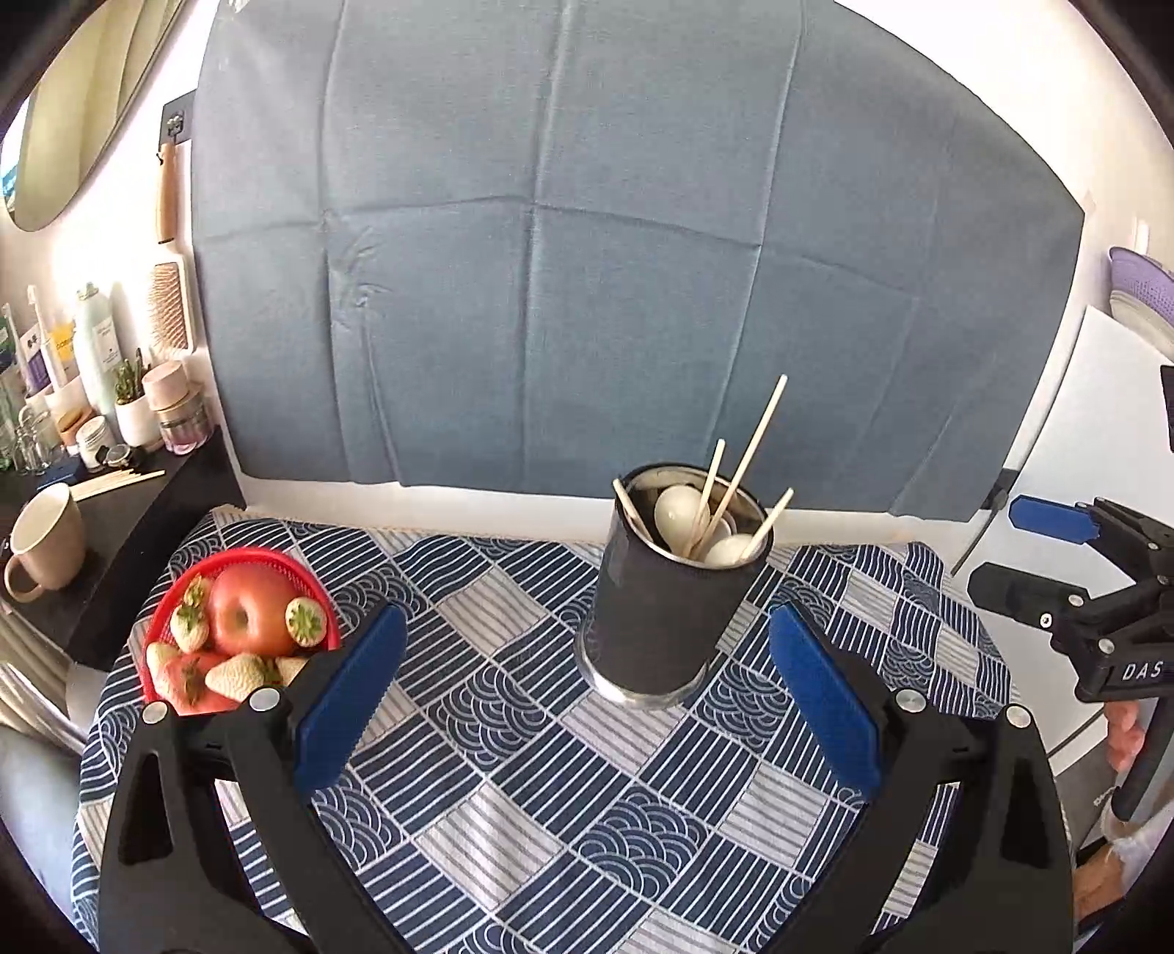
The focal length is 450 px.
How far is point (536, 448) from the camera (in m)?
0.475
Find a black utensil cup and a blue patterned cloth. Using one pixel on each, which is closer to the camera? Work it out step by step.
Black utensil cup: at (646, 643), depth ≈ 28.8 cm
Blue patterned cloth: at (503, 809), depth ≈ 24.1 cm
Comparison: 24.1 < 28.8
Closer: blue patterned cloth
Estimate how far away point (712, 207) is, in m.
0.332
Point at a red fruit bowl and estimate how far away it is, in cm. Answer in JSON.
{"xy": [275, 561], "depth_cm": 28.1}
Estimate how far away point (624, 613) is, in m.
0.285
